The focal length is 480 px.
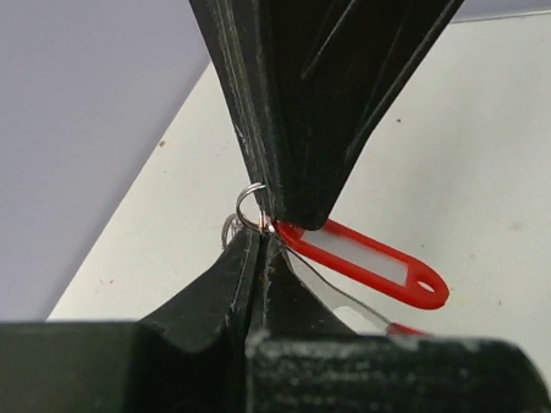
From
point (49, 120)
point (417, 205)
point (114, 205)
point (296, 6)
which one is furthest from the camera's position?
point (114, 205)

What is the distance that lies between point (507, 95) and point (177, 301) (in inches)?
24.04

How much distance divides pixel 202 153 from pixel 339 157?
718 millimetres

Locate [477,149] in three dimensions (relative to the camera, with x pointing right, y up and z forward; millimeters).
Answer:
(242, 68, 573)

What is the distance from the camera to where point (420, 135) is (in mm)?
624

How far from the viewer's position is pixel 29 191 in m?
0.730

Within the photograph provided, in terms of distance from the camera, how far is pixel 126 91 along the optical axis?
2.775 feet

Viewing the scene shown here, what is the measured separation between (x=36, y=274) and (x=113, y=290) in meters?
0.129

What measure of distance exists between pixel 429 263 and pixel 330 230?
40.5 cm

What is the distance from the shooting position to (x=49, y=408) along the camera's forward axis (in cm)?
3.1

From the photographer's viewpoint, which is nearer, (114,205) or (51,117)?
(51,117)

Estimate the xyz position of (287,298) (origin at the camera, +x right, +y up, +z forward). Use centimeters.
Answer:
(0.2, -1.7, 9.1)

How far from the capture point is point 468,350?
3.3 centimetres

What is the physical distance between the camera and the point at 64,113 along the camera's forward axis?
2.483 ft

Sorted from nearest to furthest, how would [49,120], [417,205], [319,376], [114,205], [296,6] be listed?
[319,376], [296,6], [417,205], [49,120], [114,205]

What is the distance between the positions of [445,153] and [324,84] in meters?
0.517

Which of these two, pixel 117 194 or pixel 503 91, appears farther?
pixel 117 194

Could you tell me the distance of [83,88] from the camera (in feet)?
2.553

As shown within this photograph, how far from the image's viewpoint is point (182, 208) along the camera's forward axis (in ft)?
2.521

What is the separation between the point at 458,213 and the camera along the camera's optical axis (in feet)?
1.771

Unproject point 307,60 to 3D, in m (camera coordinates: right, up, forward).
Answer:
(0.007, 0.034, 0.110)

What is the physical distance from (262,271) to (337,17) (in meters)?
0.060

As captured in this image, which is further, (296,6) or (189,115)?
(189,115)
